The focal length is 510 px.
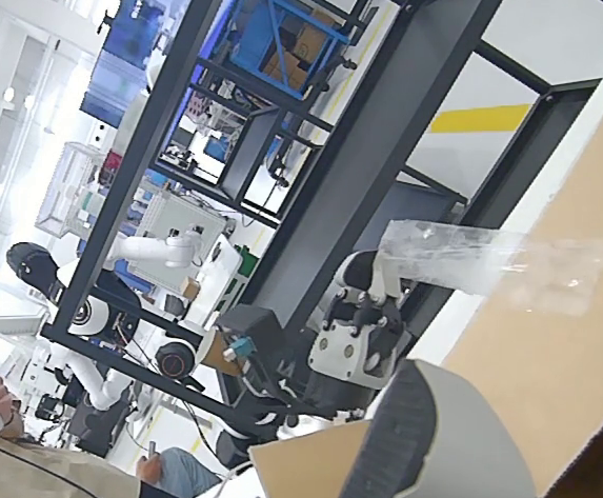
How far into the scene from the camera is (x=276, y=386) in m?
0.45

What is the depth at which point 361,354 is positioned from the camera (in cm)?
45.7

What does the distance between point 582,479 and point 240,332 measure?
25.1 centimetres

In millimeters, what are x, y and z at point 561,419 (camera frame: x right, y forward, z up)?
(127, 281, -87)

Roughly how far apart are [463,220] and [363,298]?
2.847ft

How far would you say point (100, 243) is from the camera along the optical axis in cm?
77.3

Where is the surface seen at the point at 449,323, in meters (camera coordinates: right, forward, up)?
(0.177, 0.693, -0.102)

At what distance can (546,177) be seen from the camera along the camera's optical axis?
680 mm

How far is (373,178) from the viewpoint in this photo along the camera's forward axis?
2.761 feet

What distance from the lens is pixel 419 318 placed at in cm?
121.1

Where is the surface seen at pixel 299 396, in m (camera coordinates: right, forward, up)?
(-0.001, 0.470, -0.141)

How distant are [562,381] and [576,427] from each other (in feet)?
0.09

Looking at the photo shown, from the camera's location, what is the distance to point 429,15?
102.6 centimetres

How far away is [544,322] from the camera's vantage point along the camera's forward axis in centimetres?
32.4

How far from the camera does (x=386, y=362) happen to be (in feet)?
1.54
